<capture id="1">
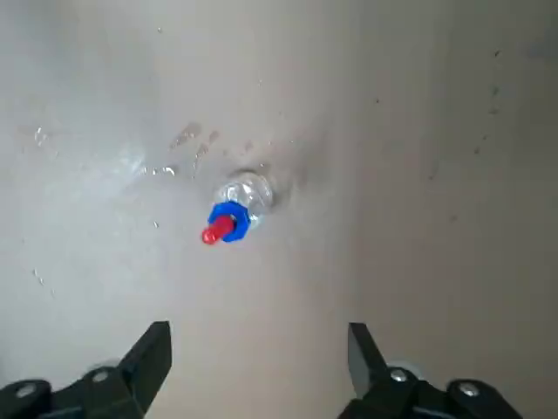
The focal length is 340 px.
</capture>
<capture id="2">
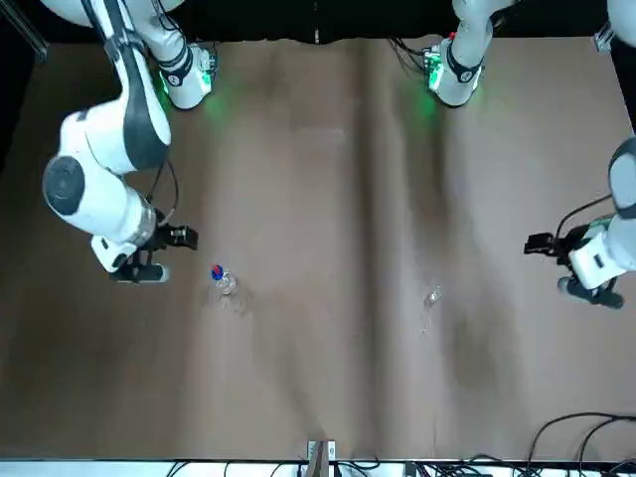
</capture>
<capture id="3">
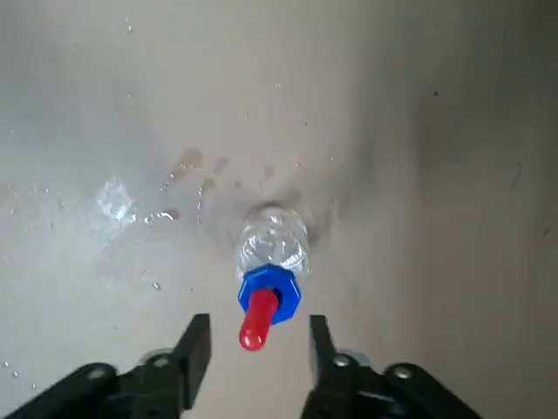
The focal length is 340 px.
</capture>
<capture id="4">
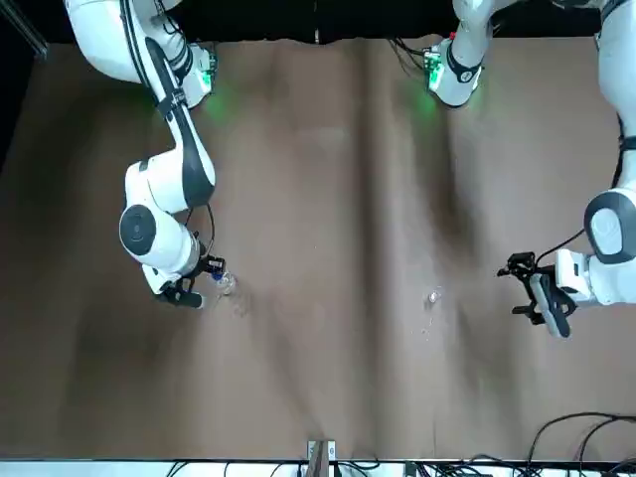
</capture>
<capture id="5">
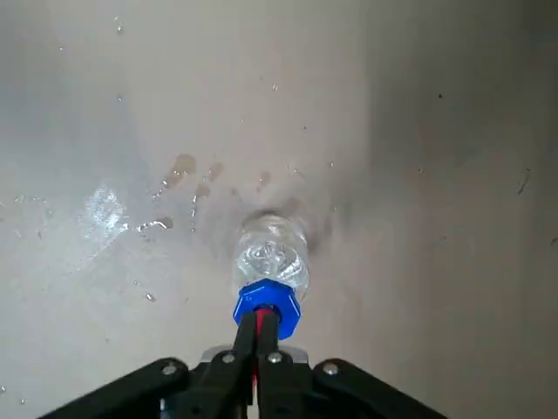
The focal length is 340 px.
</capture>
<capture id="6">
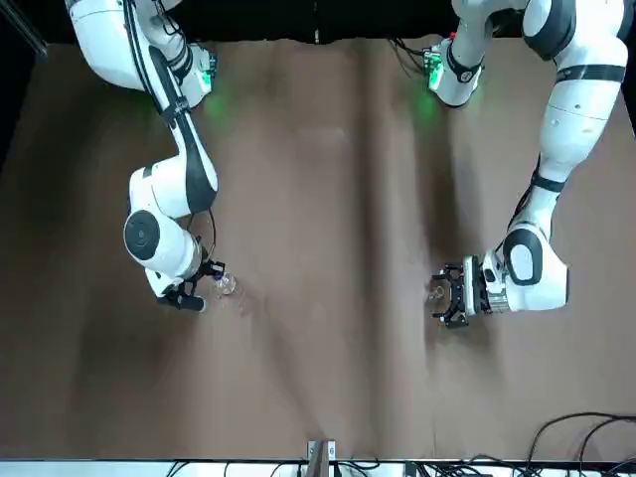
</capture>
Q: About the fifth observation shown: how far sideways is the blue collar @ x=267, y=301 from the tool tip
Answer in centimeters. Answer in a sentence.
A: The horizontal offset in the image from the tool tip to the blue collar @ x=267, y=301 is 0.2 cm to the right.
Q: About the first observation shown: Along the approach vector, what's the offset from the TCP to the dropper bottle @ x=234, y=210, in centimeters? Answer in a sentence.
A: In the gripper's forward direction, the gap from the tips to the dropper bottle @ x=234, y=210 measures 13.5 cm.
